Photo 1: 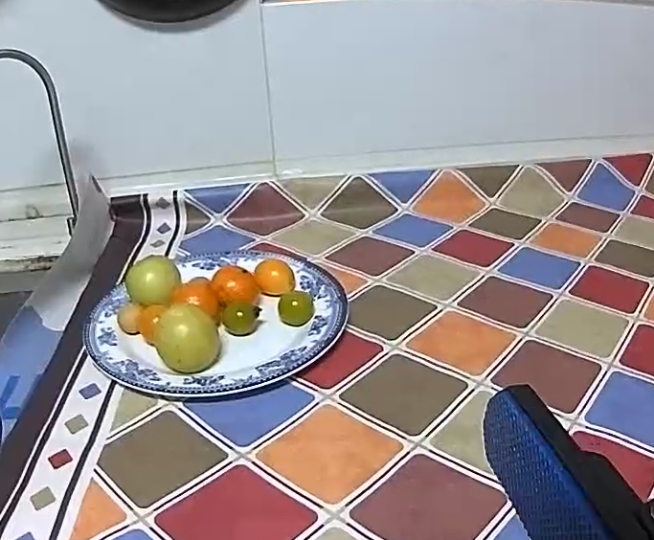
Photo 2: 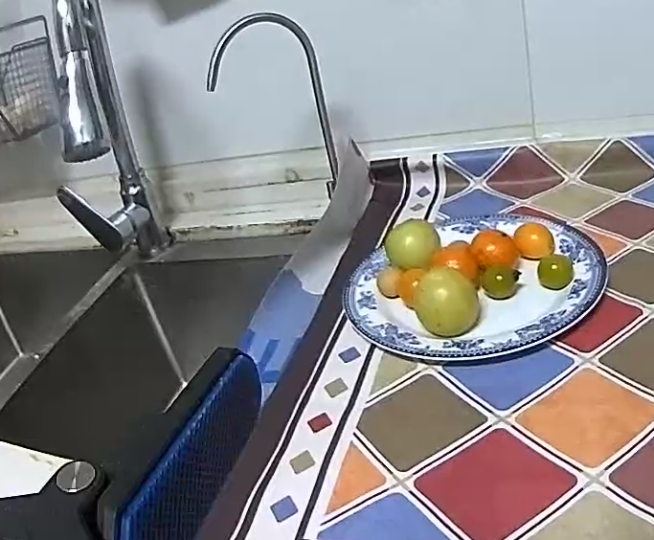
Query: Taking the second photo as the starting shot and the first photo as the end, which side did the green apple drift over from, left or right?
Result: right
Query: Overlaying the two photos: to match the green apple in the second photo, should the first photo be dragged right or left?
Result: right
